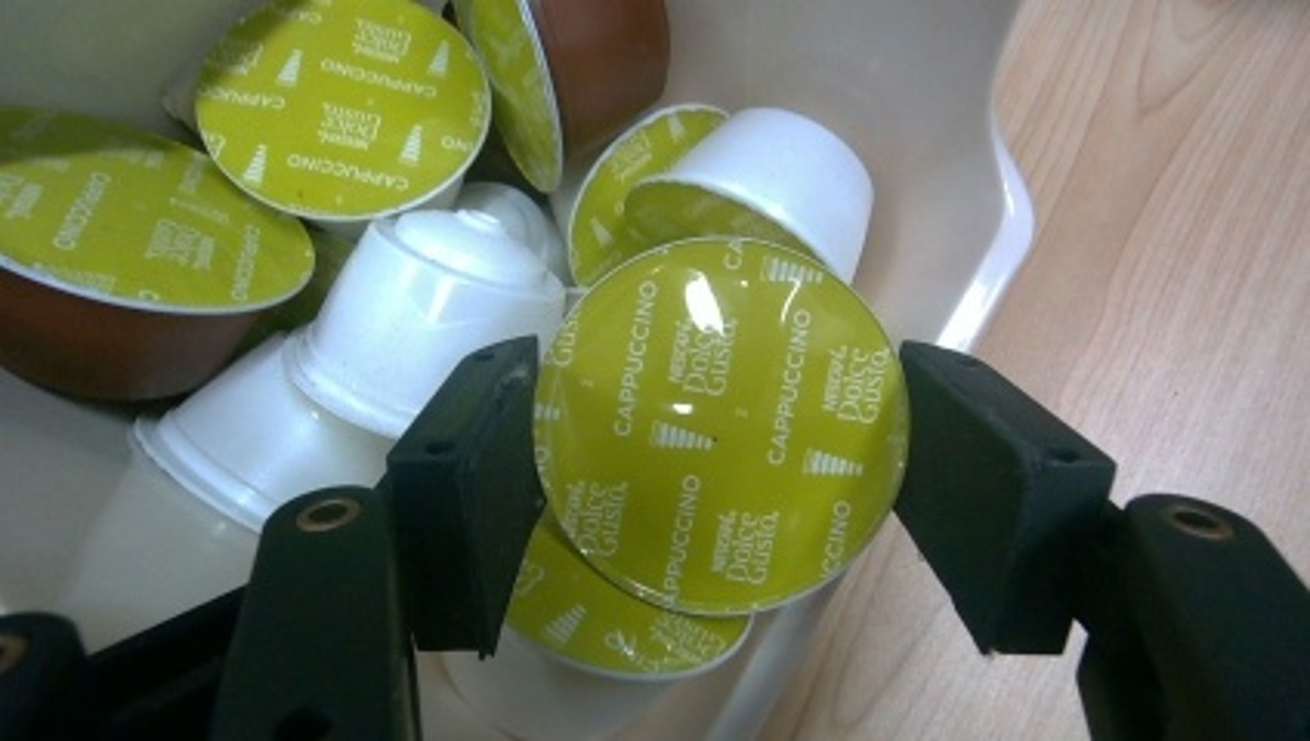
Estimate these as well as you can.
Operator: Can I get the width of the green lid at 721,430, in mm? Reply in plain English.
Robot: 46 mm, roughly.
